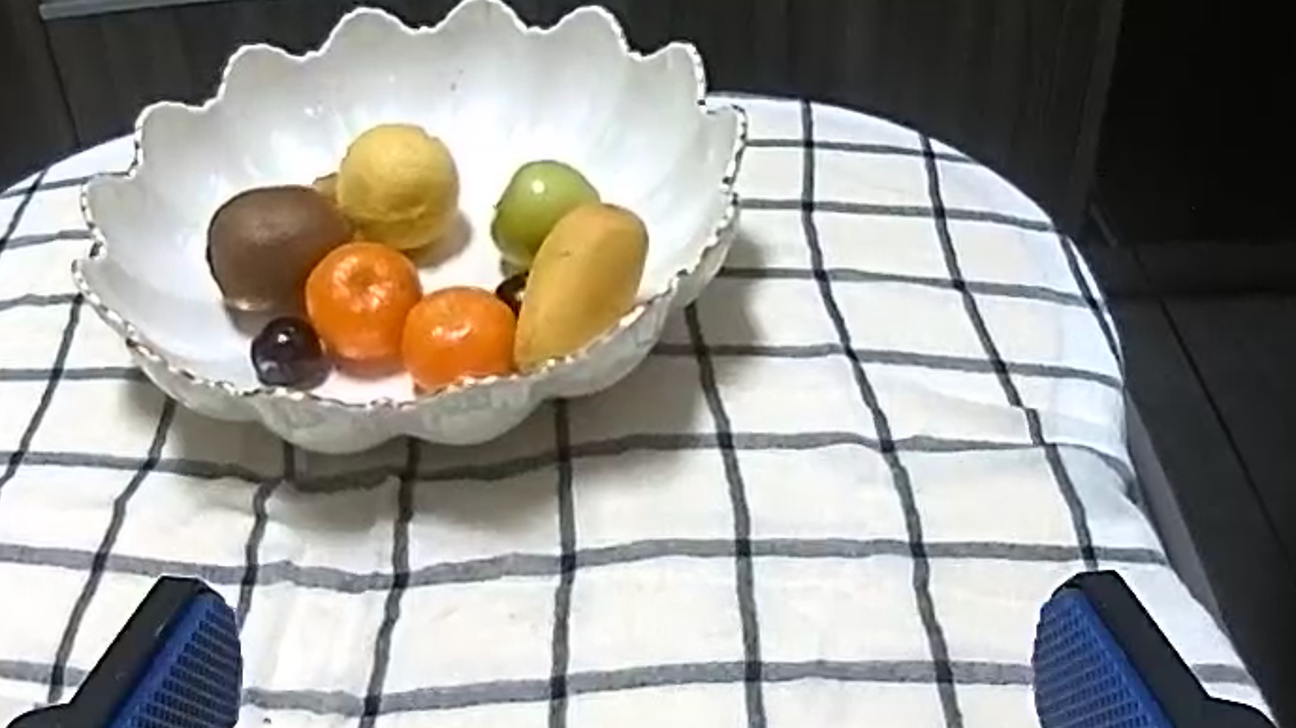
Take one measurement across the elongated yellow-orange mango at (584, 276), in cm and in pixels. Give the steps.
True size ≈ 5.9 cm
Opposite edges: (564, 358), (603, 204)
Size in pixels = √((603 − 564)² + (358 − 204)²) = 159 px
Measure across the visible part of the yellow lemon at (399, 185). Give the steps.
True size ≈ 5.3 cm
Opposite edges: (341, 167), (455, 203)
Size in pixels = √((455 − 341)² + (203 − 167)²) = 120 px
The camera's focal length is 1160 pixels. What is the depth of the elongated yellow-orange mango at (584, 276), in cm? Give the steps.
Depth = focal length × true size / size in pixels = 1160 × 5.9 / 159 = 43.0 cm
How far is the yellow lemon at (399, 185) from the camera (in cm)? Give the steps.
Depth = focal length × true size / size in pixels = 1160 × 5.3 / 120 = 51.2 cm
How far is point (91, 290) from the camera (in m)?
0.418
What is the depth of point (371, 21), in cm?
57.9
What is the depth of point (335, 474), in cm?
42.8
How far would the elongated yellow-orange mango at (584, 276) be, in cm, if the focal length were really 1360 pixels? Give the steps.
Depth = focal length × true size / size in pixels = 1360 × 5.9 / 159 = 50.5 cm
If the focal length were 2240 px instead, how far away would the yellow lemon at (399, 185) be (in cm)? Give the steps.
Depth = focal length × true size / size in pixels = 2240 × 5.3 / 120 = 98.9 cm
